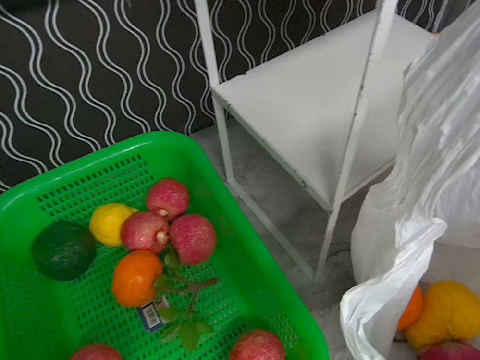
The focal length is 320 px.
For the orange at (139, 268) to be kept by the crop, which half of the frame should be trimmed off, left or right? right
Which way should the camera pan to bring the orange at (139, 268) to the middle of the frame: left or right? left
